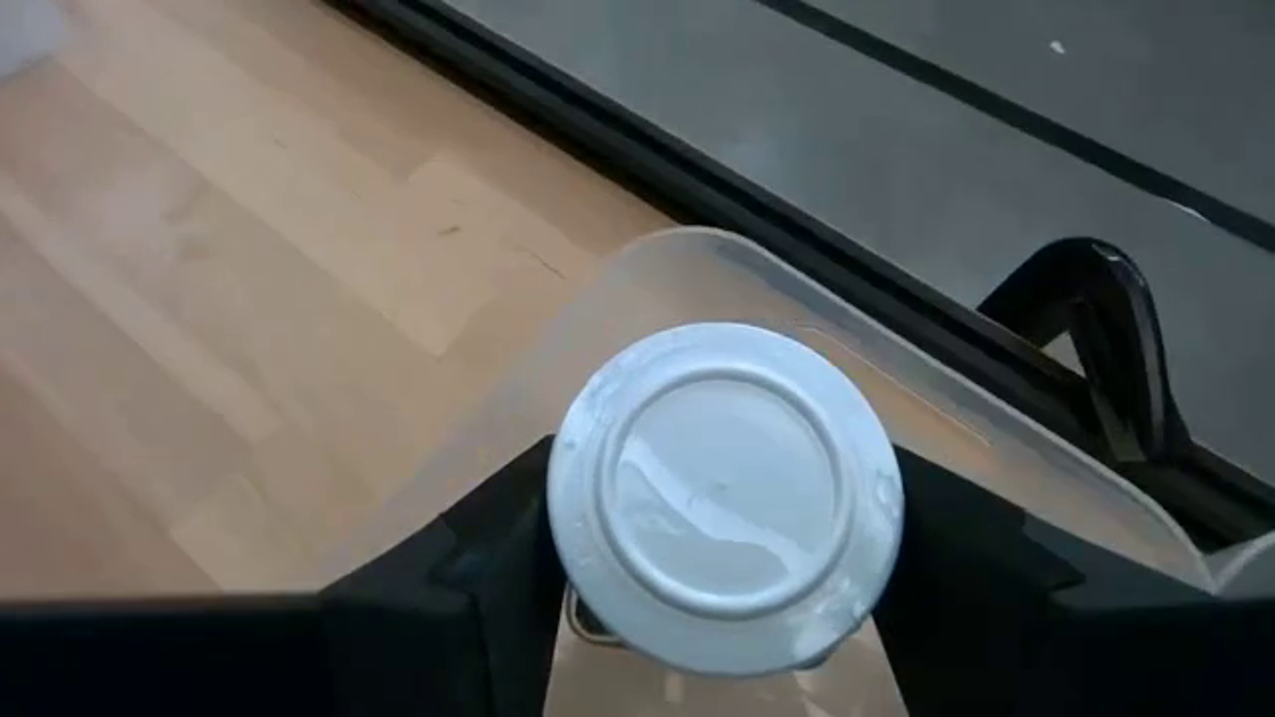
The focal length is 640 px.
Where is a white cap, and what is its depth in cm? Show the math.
Position in the image: (728, 490)
Edge pixels: (550, 498), (901, 498)
Size in the image = 901 - 550 = 351 px
True size: about 4.5 cm
Distance = focal length * true size / size in the image = 640 * 4.5 / 351 = 8.2 cm
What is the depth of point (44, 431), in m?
0.21
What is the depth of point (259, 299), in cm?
23.9
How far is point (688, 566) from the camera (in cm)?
8.0
